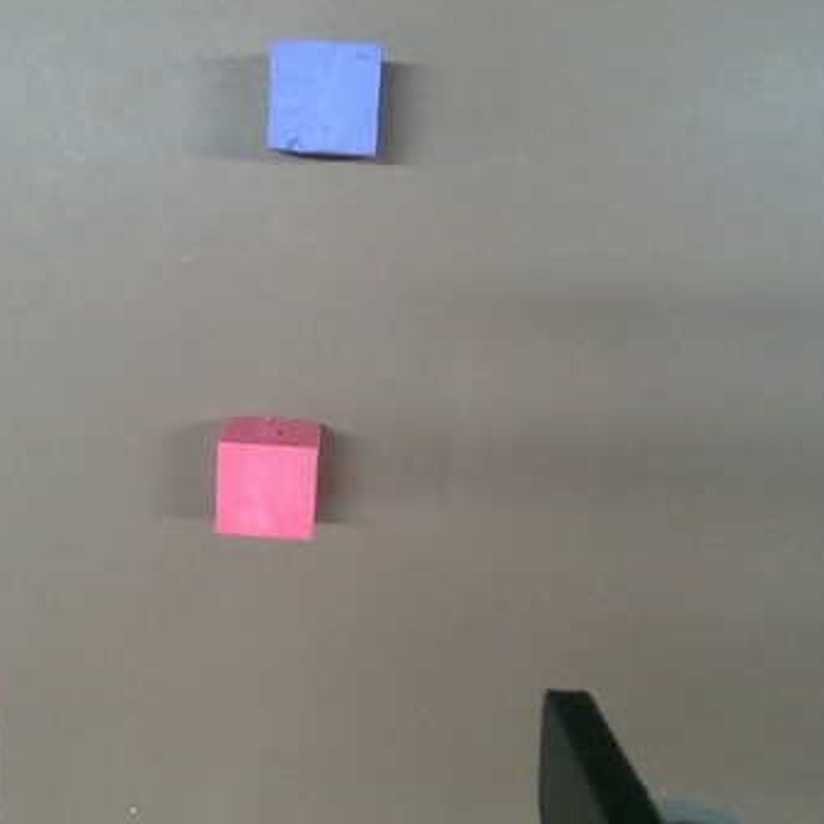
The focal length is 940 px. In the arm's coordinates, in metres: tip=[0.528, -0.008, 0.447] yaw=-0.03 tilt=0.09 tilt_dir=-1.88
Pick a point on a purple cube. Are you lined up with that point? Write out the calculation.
Purple cube: at (325, 98)
Going straight down, the gripper lands at: (327, 361)
Gap right in the image ~ 0.003 m
Gap up in the image ~ 0.157 m
Image right, in the arm's axes = (cos(yaw), sin(yaw)) = (cos(-0.03), sin(-0.03)) = (1.000, -0.030)
Image up, in the arm's axes = (-sin(yaw), cos(yaw)) = (0.030, 1.000)
Move = gap right * image right + gap up * image up = 0.003 * (1.000, -0.030) + 0.157 * (0.030, 1.000) = (0.008, 0.157) m
Target = tip + move = (0.528, -0.008) + (0.008, 0.157) = (0.536, 0.149) m
Distance to move = sqrt(0.008**2 + 0.157**2) = 0.157 m
Lined up (within 0.02 m)? 0.157 >= 0.02, so no
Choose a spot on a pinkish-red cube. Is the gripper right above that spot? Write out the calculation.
Pinkish-red cube: at (270, 478)
Going straight down, the gripper lands at: (327, 361)
Gap right in the image ~ -0.034 m
Gap up in the image ~ -0.062 m
Image right, in the arm's axes = (cos(yaw), sin(yaw)) = (cos(-0.03), sin(-0.03)) = (1.000, -0.030)
Image up, in the arm's axes = (-sin(yaw), cos(yaw)) = (0.030, 1.000)
Move = gap right * image right + gap up * image up = -0.034 * (1.000, -0.030) + (-0.062) * (0.030, 1.000) = (-0.036, -0.061) m
Target = tip + move = (0.528, -0.008) + (-0.036, -0.061) = (0.492, -0.069) m
Distance to move = sqrt((-0.036)**2 + (-0.061)**2) = 0.071 m
Lined up (within 0.02 m)? 0.071 >= 0.02, so no
